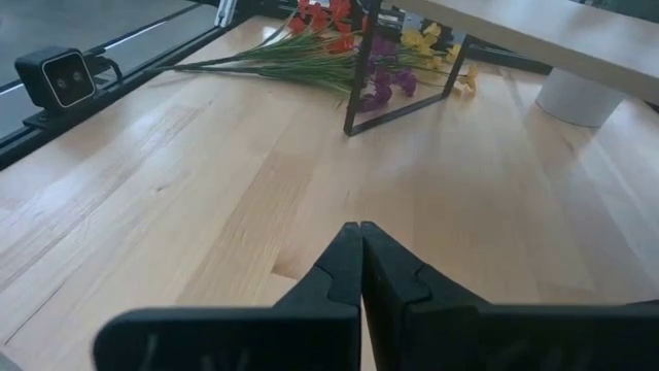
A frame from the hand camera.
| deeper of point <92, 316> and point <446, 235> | point <446, 235> |
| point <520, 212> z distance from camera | 310 millimeters |
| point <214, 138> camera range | 331 millimeters |
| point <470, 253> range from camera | 265 millimeters |
